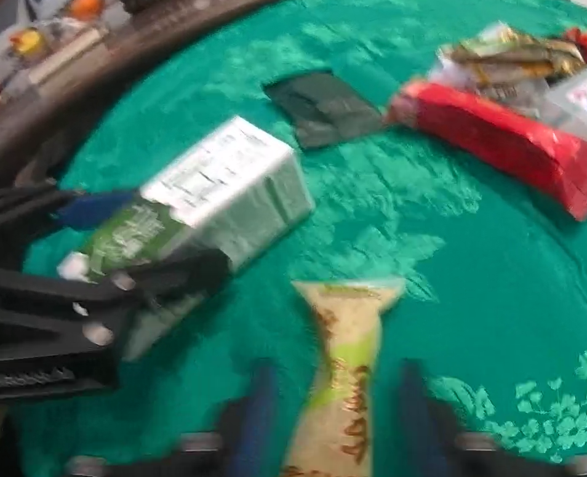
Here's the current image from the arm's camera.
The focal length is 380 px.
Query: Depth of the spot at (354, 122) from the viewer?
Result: 22.0 cm
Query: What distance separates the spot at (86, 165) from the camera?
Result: 30.8 cm
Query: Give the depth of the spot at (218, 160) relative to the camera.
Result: 17.3 cm
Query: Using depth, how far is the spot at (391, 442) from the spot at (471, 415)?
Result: 3.0 cm
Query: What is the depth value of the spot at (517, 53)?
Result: 17.3 cm
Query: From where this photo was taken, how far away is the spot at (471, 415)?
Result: 11.2 cm
